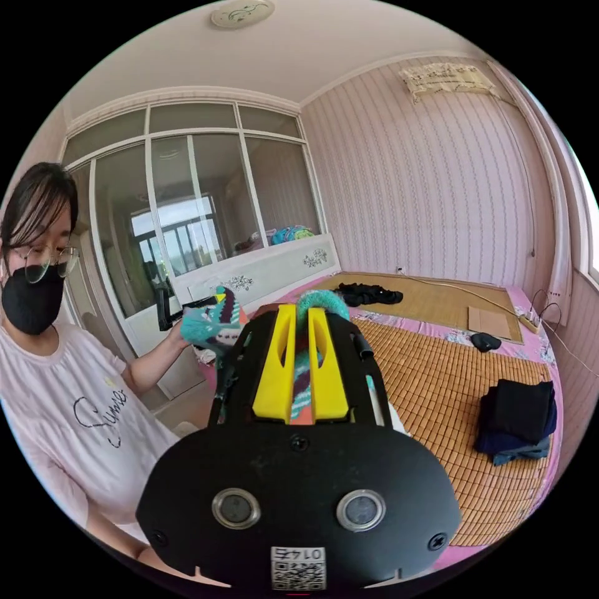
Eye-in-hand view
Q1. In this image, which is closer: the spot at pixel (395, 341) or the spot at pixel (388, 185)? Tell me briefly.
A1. The spot at pixel (395, 341) is nearer.

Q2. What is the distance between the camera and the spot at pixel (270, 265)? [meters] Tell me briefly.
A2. Roughly 1.63 metres from the viewpoint.

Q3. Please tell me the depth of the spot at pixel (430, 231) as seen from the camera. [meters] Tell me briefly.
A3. 1.30 metres, roughly.

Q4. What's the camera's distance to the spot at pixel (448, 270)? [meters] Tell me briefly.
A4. 1.31 metres from the camera.

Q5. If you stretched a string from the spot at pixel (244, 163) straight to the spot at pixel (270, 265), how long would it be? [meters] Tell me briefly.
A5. Approximately 1.08 metres.

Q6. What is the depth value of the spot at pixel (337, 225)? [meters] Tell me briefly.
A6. The depth is 2.03 metres.

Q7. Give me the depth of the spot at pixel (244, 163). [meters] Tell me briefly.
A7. Its depth is about 1.33 metres.

